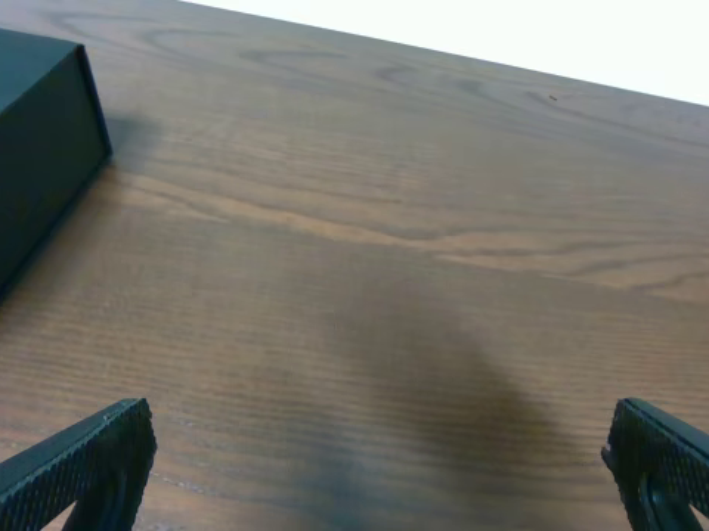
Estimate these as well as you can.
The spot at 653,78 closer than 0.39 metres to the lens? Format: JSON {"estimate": false}
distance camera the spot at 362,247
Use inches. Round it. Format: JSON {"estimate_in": 13}
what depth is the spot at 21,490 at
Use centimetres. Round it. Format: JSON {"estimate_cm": 6}
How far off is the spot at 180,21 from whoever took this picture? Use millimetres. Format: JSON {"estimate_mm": 510}
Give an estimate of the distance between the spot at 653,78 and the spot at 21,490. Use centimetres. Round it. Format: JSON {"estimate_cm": 68}
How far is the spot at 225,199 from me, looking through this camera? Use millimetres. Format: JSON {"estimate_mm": 334}
